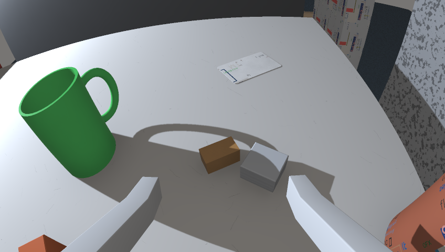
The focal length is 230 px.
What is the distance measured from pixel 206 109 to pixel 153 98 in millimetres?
81

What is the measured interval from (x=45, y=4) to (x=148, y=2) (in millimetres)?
363

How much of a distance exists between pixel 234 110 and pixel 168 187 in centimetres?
12.2

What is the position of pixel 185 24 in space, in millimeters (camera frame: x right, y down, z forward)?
(-86, -233, 483)

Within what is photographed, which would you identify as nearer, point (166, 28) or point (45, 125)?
point (45, 125)

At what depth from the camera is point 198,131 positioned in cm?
25.7

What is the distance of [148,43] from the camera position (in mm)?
432

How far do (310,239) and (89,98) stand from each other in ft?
0.800

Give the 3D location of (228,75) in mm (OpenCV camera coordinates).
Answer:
(9, -74, 326)

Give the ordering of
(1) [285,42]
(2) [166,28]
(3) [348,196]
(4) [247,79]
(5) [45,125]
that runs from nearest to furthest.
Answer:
(5) [45,125]
(3) [348,196]
(4) [247,79]
(1) [285,42]
(2) [166,28]

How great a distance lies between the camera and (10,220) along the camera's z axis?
0.177m

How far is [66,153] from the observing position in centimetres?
18.8

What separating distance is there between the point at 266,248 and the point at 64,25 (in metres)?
0.796

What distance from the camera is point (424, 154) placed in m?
0.456

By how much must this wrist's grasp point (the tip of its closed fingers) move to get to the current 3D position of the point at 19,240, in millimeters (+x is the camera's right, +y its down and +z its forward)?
(-231, 99, 52)

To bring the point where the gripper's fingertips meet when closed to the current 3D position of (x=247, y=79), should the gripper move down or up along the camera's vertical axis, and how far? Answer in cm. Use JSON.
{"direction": "up", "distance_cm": 9.7}

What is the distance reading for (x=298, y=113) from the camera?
26.5 cm

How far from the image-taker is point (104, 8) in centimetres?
54.3

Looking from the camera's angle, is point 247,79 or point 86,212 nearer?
point 86,212

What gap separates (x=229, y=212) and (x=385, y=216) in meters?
0.150

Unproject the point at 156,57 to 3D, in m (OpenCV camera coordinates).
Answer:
(-0.119, -0.124, 0.386)

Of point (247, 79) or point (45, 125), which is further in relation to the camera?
point (247, 79)

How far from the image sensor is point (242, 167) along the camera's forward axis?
19.7 cm

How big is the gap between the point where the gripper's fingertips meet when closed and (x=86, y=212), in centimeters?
17.2

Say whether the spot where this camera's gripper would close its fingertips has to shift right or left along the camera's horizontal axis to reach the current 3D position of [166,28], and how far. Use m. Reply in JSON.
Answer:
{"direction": "left", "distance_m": 0.128}

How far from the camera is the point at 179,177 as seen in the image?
217mm

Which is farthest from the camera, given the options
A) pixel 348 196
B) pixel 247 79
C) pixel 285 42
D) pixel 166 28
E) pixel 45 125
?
pixel 166 28
